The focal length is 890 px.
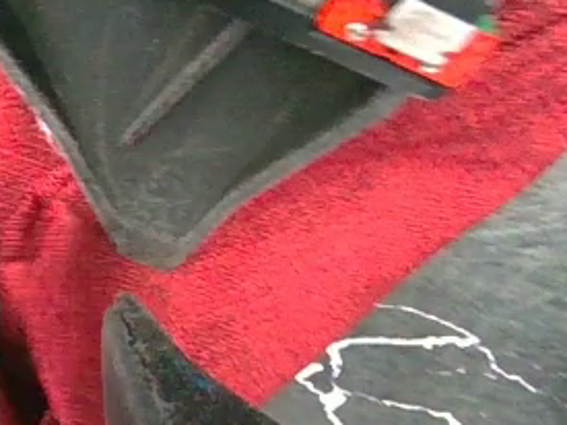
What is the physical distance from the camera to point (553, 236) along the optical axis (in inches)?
7.85

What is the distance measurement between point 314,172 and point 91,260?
4.7 centimetres

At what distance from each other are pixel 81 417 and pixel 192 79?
0.077 m

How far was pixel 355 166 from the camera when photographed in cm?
17.7

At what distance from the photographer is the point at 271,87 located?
0.139 metres

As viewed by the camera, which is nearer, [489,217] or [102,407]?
[102,407]

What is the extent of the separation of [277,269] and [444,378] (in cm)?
4.8

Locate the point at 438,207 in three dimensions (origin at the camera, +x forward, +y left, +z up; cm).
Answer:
(18.1, -2.8, 0.1)

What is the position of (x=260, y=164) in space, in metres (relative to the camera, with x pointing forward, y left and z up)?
(0.147, 0.004, 0.008)

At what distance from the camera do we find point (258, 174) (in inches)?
5.82

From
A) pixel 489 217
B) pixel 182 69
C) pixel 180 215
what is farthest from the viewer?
pixel 489 217

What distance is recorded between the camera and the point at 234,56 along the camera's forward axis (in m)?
0.135

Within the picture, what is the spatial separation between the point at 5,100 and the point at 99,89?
3.9 cm

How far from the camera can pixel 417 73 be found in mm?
111

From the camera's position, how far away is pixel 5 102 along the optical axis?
0.561 feet

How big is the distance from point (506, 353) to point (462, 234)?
2.8 cm

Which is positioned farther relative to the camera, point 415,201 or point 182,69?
point 415,201

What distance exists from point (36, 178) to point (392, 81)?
0.090 m

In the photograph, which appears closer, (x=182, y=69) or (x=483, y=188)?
(x=182, y=69)

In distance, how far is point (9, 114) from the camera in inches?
6.76

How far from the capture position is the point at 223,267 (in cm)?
18.3

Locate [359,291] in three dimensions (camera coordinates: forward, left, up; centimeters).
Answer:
(18.7, -1.4, -1.6)

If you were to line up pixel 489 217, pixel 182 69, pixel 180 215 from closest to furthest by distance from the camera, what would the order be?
pixel 182 69 < pixel 180 215 < pixel 489 217
